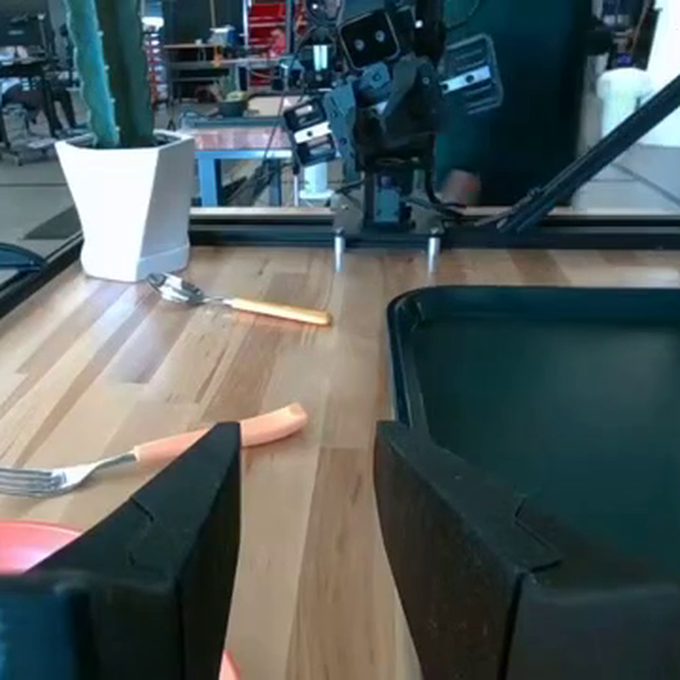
Q: Quick check: fingertips to the fork, along the approach axis, how far? Measure in inches.
A: 9.9
Q: Find the left/right offset of the fork relative to the tips of the gripper. Measure in inches.
A: left by 0.3
